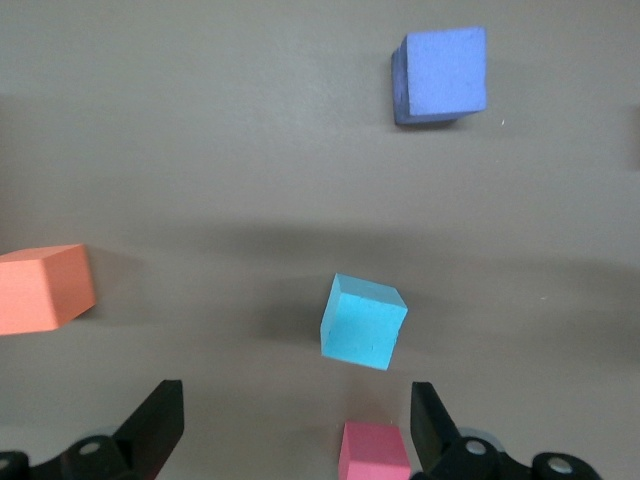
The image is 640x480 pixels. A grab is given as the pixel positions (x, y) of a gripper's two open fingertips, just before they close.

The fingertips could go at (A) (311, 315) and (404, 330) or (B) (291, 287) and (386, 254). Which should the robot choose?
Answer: A

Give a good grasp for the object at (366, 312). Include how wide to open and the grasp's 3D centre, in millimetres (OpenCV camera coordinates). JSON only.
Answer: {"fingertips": [[317, 338], [406, 299]], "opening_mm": 90, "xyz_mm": [35, 69, 357]}

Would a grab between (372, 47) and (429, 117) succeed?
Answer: No

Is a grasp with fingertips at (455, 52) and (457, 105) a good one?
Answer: No

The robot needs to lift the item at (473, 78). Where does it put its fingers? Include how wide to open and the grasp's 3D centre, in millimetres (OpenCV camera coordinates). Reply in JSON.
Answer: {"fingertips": [[392, 43], [475, 115]], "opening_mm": 90, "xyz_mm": [91, -134, 314]}

